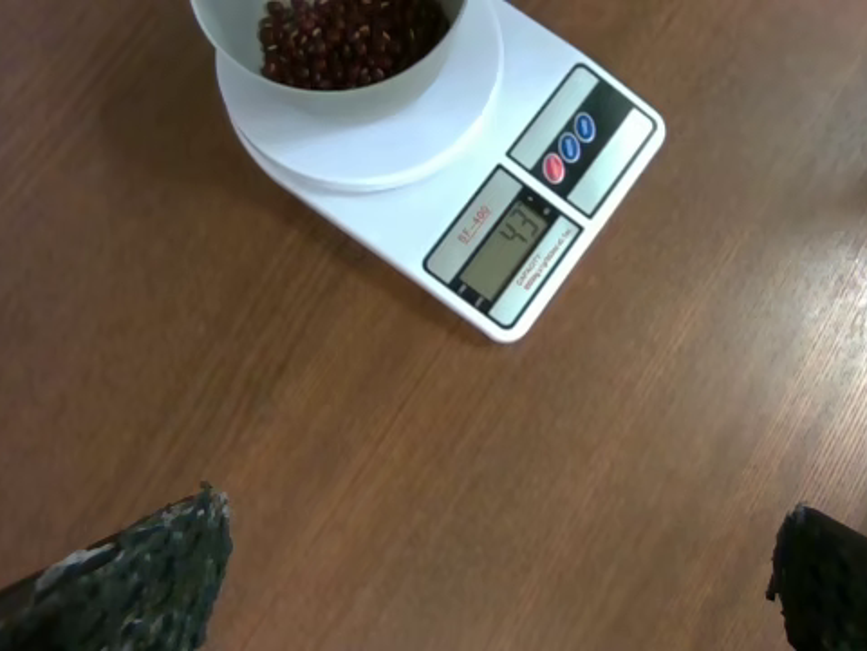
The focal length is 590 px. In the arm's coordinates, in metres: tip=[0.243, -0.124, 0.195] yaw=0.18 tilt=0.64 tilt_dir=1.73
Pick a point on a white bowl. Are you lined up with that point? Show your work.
White bowl: pixel (340, 107)
Where the gripper would land if lowered straight down: (504, 470)
Offset right in the image ≈ -0.073 m
Offset up in the image ≈ 0.153 m
Image right, in the arm's axes = (cos(yaw), sin(yaw)) = (cos(0.18), sin(0.18)) = (0.984, 0.179)
Image up, in the arm's axes = (-sin(yaw), cos(yaw)) = (-0.179, 0.984)
Move = offset right × image right + offset up × image up = -0.073 × (0.984, 0.179) + 0.153 × (-0.179, 0.984) = (-0.099, 0.137) m
Goal = tip + move = (0.243, -0.124) + (-0.099, 0.137) = (0.144, 0.013) m
Length of the move = √((-0.099)² + 0.137²) = 0.169 m
Lined up (within 0.02 m)? 0.169 ≥ 0.02, so no
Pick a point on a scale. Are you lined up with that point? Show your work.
Scale: pixel (472, 183)
Where the gripper would land if lowered straight down: (504, 470)
Offset right in the image ≈ -0.018 m
Offset up in the image ≈ 0.142 m
Image right, in the arm's axes = (cos(yaw), sin(yaw)) = (cos(0.18), sin(0.18)) = (0.984, 0.179)
Image up, in the arm's axes = (-sin(yaw), cos(yaw)) = (-0.179, 0.984)
Move = offset right × image right + offset up × image up = -0.018 × (0.984, 0.179) + 0.142 × (-0.179, 0.984) = (-0.043, 0.137) m
Goal = tip + move = (0.243, -0.124) + (-0.043, 0.137) = (0.200, 0.013) m
Length of the move = √((-0.043)² + 0.137²) = 0.144 m
Lined up (within 0.02 m)? 0.144 ≥ 0.02, so no
